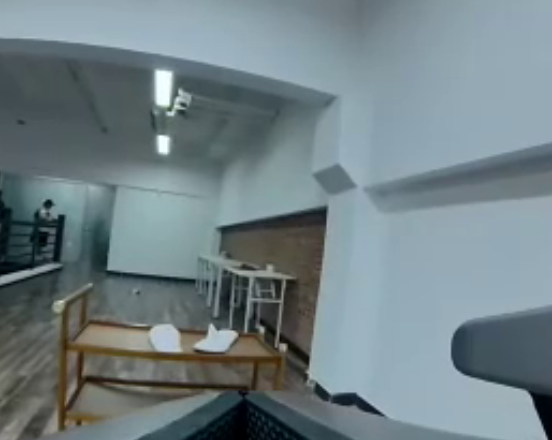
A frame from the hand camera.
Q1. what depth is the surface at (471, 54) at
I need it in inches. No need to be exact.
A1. 56 in

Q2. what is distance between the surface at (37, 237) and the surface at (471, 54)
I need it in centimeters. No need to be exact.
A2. 617 cm

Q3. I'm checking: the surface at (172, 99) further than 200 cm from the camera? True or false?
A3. True

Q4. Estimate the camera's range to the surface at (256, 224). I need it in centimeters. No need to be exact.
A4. 483 cm

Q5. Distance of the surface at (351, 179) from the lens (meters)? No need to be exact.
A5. 2.13 m

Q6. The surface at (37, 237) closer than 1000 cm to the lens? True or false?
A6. True

